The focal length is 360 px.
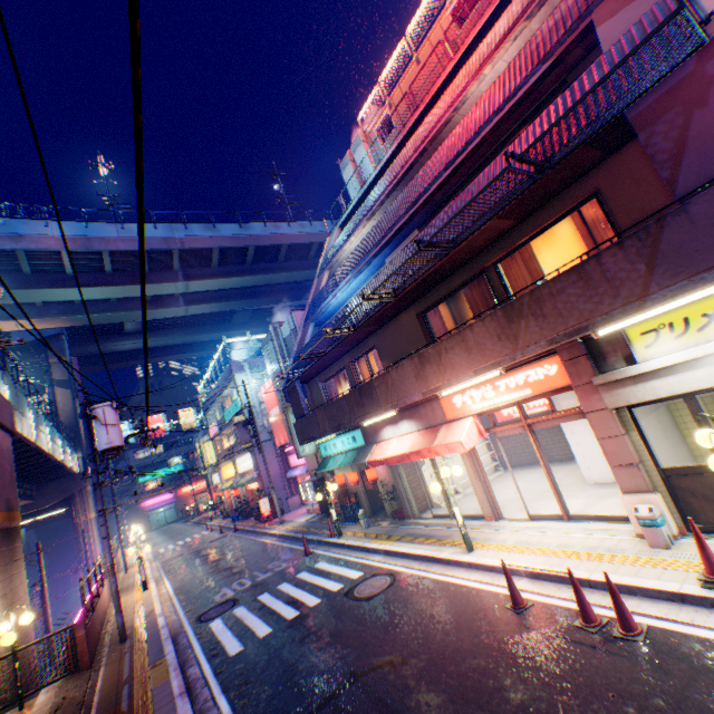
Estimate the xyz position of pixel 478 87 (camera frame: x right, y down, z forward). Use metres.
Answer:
(4.12, -9.17, 12.16)

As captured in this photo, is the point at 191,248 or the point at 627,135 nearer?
the point at 627,135

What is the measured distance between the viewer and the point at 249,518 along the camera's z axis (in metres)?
31.8

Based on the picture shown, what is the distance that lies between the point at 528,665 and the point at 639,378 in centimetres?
529

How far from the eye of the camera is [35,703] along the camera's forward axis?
8.79 m

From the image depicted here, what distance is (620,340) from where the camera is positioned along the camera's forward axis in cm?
716

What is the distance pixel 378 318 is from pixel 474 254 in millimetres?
3922

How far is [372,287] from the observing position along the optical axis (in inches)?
505

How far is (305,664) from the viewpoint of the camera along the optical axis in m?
7.27

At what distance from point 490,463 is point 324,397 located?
8.65 metres

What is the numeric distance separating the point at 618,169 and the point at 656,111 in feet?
5.08

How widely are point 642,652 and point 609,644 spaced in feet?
1.34

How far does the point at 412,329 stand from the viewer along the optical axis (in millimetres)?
12234

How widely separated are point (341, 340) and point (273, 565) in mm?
10063

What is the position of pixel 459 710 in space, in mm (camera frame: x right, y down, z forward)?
(1415, 4895, 4949)

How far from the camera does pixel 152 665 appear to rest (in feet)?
29.9

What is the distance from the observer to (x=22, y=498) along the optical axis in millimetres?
30078

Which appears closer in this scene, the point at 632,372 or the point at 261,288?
the point at 632,372

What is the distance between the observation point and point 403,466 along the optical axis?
14648mm

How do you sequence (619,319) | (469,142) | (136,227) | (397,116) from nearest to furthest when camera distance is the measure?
(619,319) → (469,142) → (397,116) → (136,227)

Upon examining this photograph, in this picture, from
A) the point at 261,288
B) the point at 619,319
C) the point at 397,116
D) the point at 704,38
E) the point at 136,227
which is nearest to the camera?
the point at 704,38

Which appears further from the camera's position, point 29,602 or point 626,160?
point 29,602

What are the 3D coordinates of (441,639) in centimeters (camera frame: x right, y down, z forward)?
(155, 520, 657)
